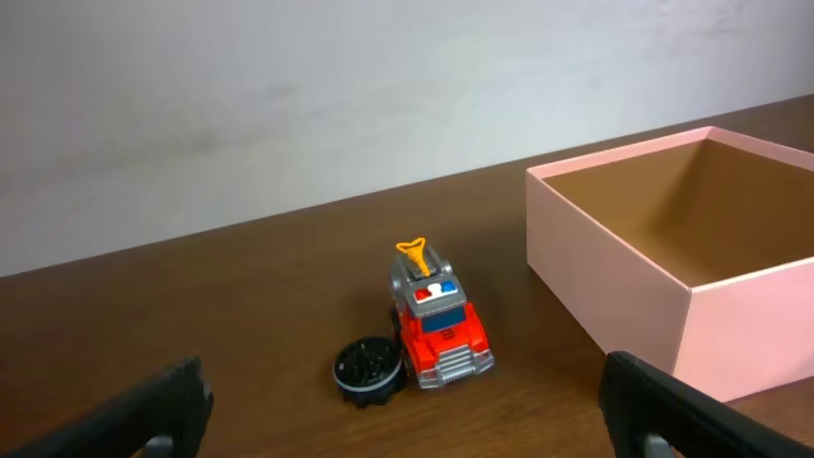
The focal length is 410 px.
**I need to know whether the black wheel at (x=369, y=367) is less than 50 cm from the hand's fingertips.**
yep

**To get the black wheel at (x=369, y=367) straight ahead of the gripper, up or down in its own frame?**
down

